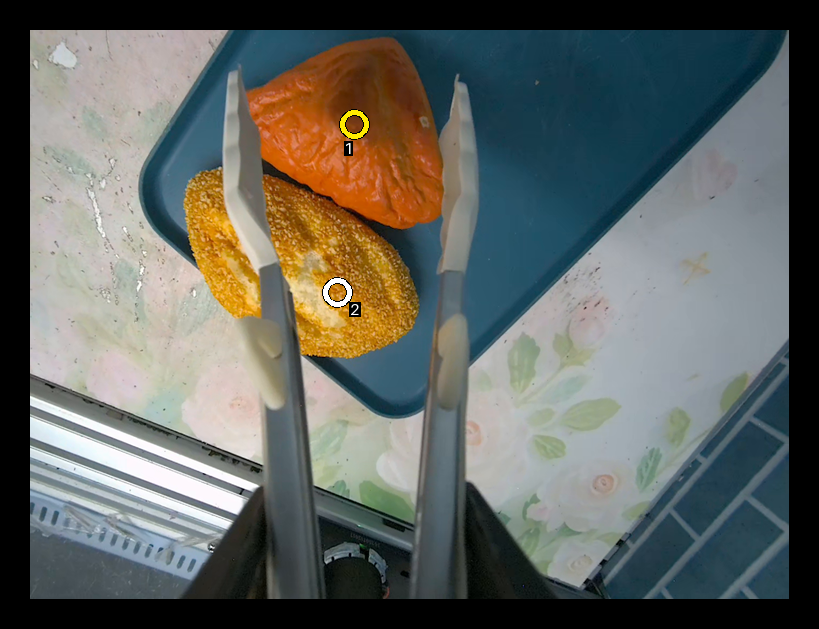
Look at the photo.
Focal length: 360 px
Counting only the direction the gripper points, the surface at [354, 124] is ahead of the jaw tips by 6 in.
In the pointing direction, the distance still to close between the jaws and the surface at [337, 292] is 5 in.
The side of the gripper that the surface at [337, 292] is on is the left.
